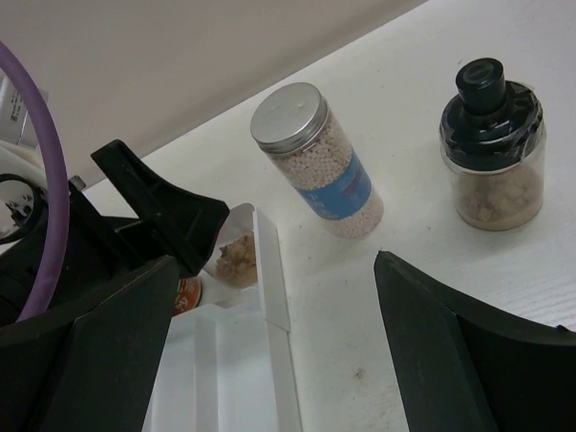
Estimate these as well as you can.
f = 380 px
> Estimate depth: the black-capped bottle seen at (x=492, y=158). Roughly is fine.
The z-distance from the camera to the black-capped bottle seen at (x=492, y=158) is 229 millimeters.
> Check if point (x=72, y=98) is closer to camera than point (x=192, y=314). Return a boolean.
False
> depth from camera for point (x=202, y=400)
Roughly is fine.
The depth of point (x=202, y=400) is 329 millimeters.
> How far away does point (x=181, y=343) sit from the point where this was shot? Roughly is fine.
The range from the camera to point (x=181, y=343) is 397 millimeters.
